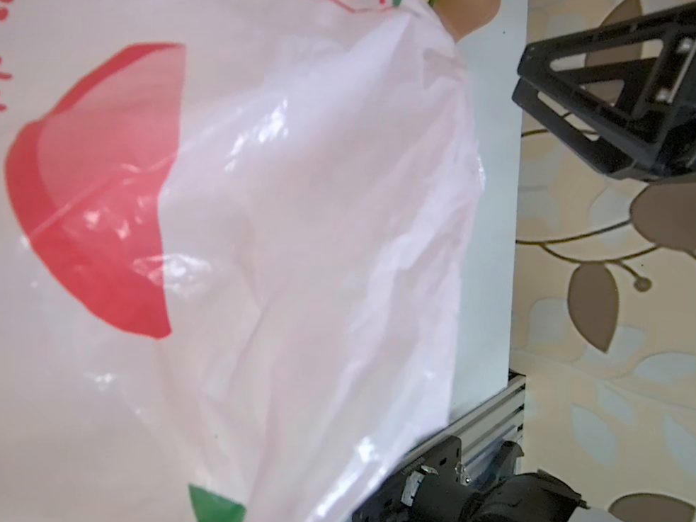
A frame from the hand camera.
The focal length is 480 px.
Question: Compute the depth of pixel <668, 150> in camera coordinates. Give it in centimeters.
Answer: Close to 28.9 centimeters.

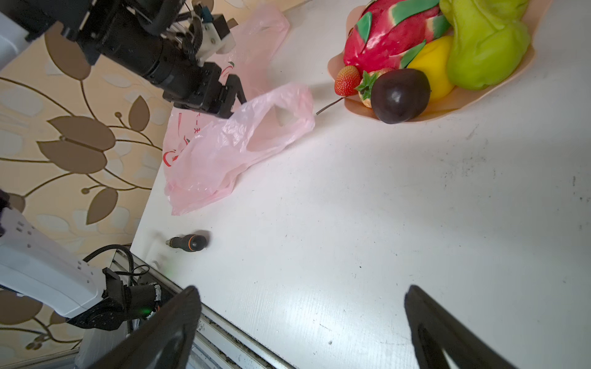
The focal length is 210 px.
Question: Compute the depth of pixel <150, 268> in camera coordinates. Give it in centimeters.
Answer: Close to 54.7 centimeters.

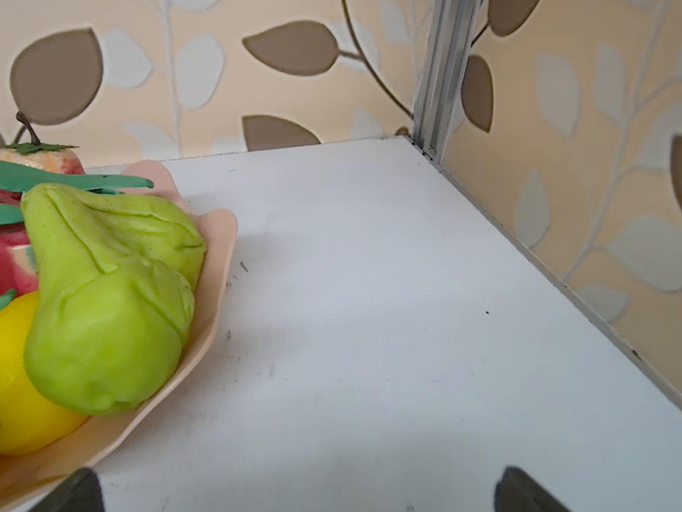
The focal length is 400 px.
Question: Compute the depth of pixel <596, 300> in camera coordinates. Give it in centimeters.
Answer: Close to 36.7 centimeters.

